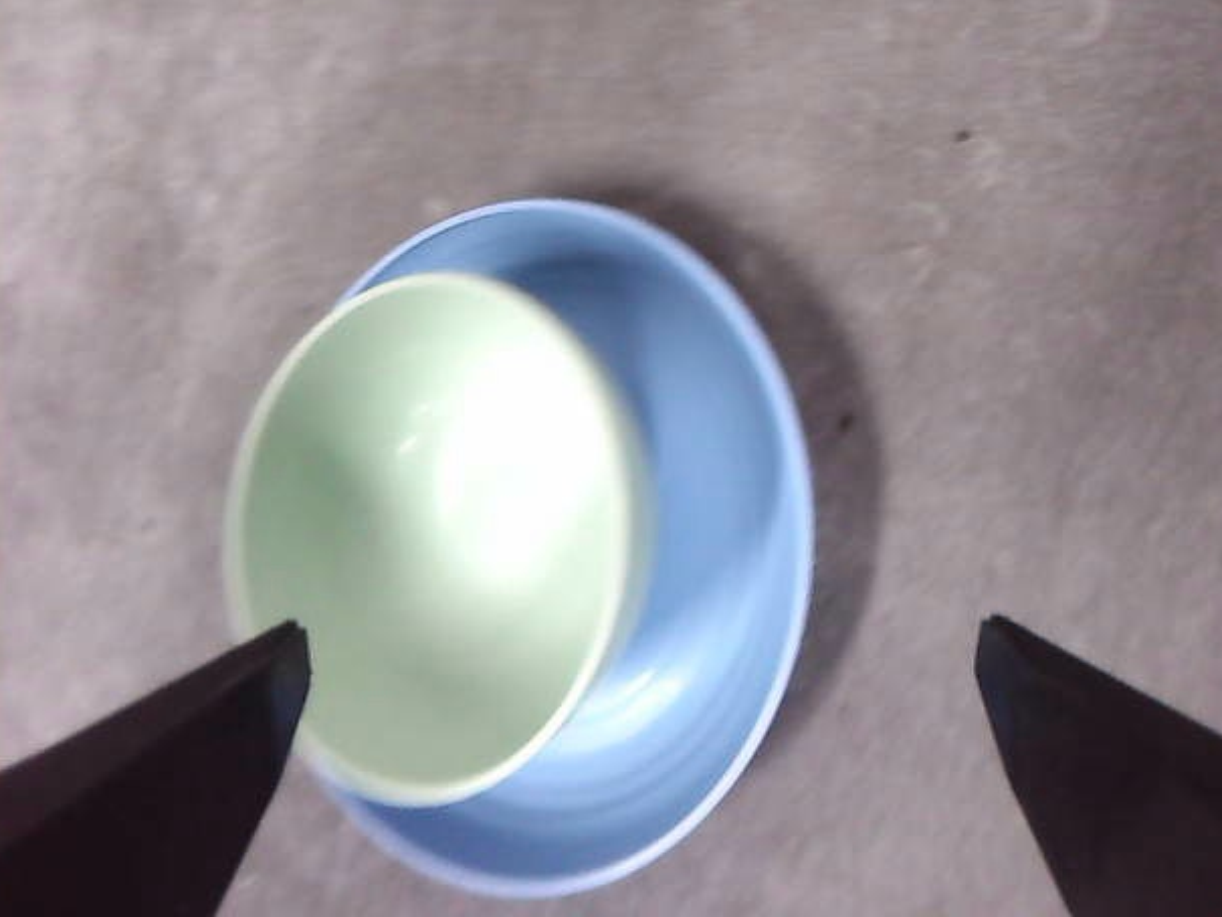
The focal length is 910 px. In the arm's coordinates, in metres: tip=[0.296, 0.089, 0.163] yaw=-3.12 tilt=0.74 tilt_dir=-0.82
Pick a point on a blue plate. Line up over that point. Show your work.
Blue plate: pixel (673, 724)
Where the gripper would land: (914, 613)
Offset right in the image ≈ -0.069 m
Offset up in the image ≈ -0.034 m
Image right, in the arm's axes = (cos(yaw), sin(yaw)) = (cos(-3.12), sin(-3.12)) = (-1.000, -0.022)
Image up, in the arm's axes = (-sin(yaw), cos(yaw)) = (0.022, -1.000)
Move = offset right × image right + offset up × image up = -0.069 × (-1.000, -0.022) + (-0.034) × (0.022, -1.000) = (0.068, 0.036) m
Goal = tip + move = (0.296, 0.089) + (0.068, 0.036) = (0.364, 0.125) m
Distance to move = √(0.068² + 0.036²) = 0.077 m
Lined up to begin with (within 0.02 m)? 0.077 ≥ 0.02, so no
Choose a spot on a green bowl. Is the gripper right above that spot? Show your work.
Green bowl: pixel (439, 503)
Where the gripper would land: (914, 613)
Offset right in the image ≈ -0.157 m
Offset up in the image ≈ 0.032 m
Image right, in the arm's axes = (cos(yaw), sin(yaw)) = (cos(-3.12), sin(-3.12)) = (-1.000, -0.022)
Image up, in the arm's axes = (-sin(yaw), cos(yaw)) = (0.022, -1.000)
Move = offset right × image right + offset up × image up = -0.157 × (-1.000, -0.022) + 0.032 × (0.022, -1.000) = (0.158, -0.029) m
Goal = tip + move = (0.296, 0.089) + (0.158, -0.029) = (0.454, 0.060) m
Distance to move = √(0.158² + (-0.029)²) = 0.161 m
Lined up (within 0.02 m)? 0.161 ≥ 0.02, so no
